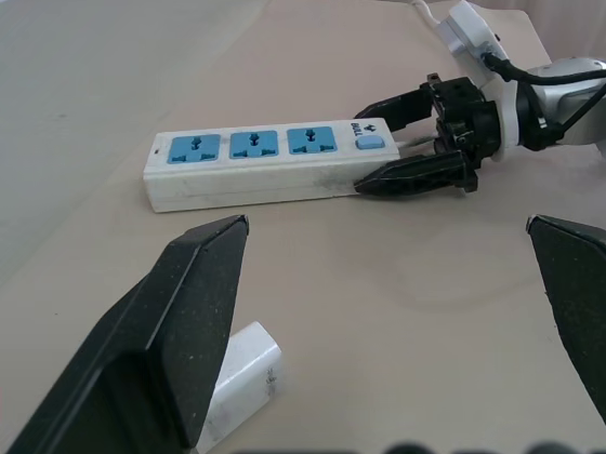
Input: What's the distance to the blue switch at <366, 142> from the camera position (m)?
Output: 0.312 m
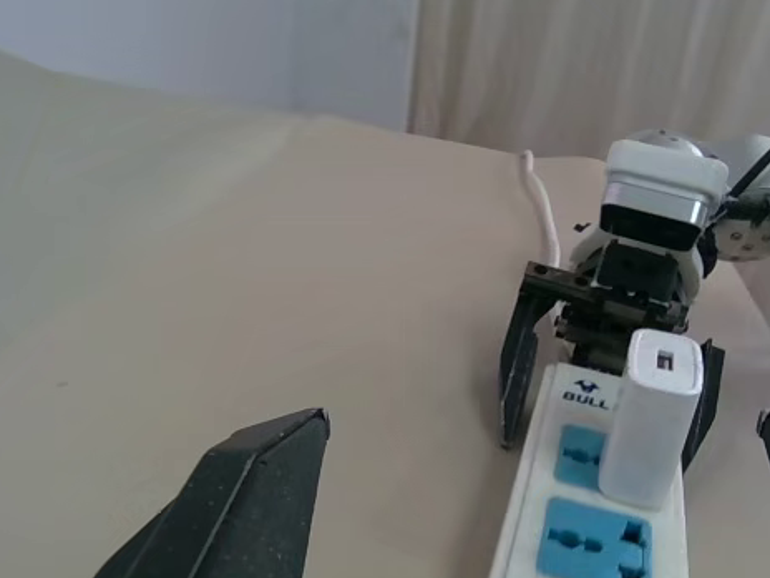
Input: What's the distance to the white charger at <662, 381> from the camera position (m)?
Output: 0.192 m
